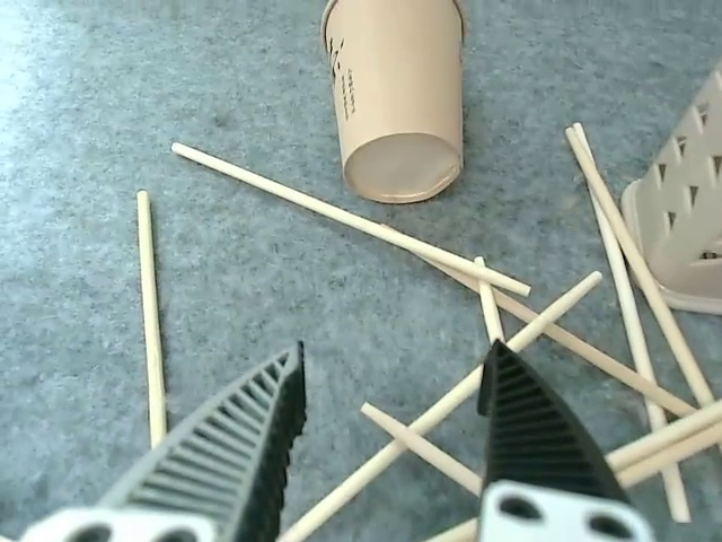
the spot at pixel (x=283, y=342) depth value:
185 millimeters
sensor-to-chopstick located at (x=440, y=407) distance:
168 millimeters
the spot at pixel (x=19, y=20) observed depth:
260 millimeters
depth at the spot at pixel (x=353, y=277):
196 millimeters
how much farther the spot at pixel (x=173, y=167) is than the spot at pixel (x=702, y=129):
51 millimeters
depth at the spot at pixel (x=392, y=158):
191 millimeters
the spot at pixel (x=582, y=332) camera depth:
188 millimeters
